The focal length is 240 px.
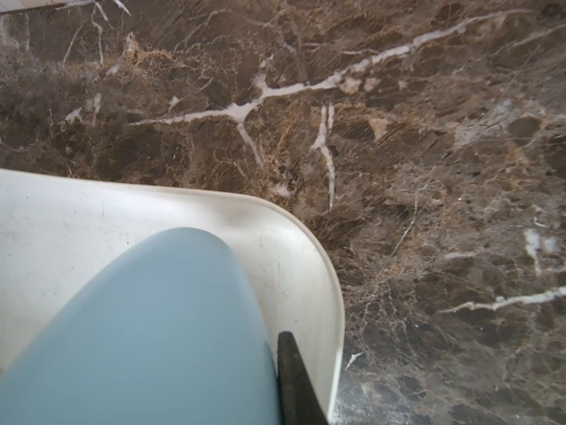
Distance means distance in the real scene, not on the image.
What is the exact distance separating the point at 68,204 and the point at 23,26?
16.9cm

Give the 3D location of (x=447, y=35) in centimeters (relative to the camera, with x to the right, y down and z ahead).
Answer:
(10.8, -10.9, 16.3)

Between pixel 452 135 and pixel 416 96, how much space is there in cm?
3.4

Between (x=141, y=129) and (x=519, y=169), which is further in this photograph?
(x=141, y=129)

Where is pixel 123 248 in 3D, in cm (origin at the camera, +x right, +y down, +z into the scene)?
(-13.9, 2.9, 19.9)

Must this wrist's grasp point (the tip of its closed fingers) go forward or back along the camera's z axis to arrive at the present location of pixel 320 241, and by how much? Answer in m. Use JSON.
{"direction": "forward", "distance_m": 0.085}

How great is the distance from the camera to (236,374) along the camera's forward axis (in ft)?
0.232

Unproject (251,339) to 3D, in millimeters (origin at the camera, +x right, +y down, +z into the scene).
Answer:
(-13, 47, 93)

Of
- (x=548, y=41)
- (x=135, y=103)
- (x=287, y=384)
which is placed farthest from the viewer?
(x=135, y=103)

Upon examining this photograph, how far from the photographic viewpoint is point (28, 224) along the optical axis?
0.214m

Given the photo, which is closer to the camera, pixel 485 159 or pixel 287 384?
pixel 287 384

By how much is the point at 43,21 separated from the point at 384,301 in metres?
0.377

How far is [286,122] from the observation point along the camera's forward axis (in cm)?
17.9

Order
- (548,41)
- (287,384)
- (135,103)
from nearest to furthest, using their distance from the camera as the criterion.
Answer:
(287,384), (548,41), (135,103)

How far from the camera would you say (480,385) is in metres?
0.167

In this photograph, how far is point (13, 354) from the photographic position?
22.4cm

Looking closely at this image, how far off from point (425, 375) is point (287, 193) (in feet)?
0.501

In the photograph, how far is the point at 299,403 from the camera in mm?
62

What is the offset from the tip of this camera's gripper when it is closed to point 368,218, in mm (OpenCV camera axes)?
(67, -46, 79)

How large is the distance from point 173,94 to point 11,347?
287 millimetres

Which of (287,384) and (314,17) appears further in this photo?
(314,17)

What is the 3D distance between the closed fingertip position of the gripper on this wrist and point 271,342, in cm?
9.6

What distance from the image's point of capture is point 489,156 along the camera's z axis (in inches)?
6.37

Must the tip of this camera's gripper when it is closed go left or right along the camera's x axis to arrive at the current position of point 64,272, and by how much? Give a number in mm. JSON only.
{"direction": "left", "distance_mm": 197}

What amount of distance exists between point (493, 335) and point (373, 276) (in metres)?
0.080

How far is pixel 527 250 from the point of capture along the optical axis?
161 millimetres

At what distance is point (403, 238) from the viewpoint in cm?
17.1
